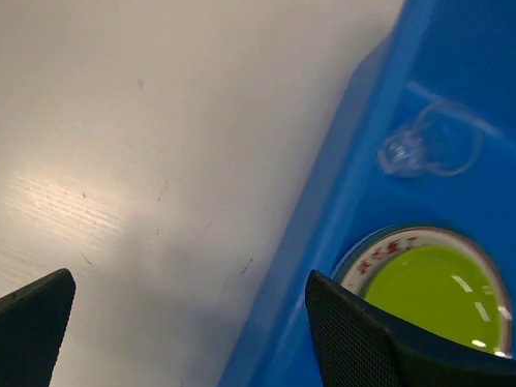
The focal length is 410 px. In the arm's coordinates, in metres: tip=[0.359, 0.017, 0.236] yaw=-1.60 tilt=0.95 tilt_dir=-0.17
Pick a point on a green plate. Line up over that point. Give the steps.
Green plate: at (432, 287)
Where the gripper would land: (151, 261)
Error right in the image ~ 0.259 m
Error up in the image ~ -0.023 m
Image right, in the arm's axes = (cos(yaw), sin(yaw)) = (cos(-1.60), sin(-1.60)) = (-0.029, -1.000)
Image up, in the arm's axes = (-sin(yaw), cos(yaw)) = (1.000, -0.029)
Move = error right * image right + error up * image up = 0.259 * (-0.029, -1.000) + (-0.023) * (1.000, -0.029) = (-0.031, -0.258) m
Goal = tip + move = (0.359, 0.017) + (-0.031, -0.258) = (0.328, -0.241) m
Distance to move = sqrt((-0.031)**2 + (-0.258)**2) = 0.260 m
Lined up before the move (within 0.02 m)? 0.260 >= 0.02, so no
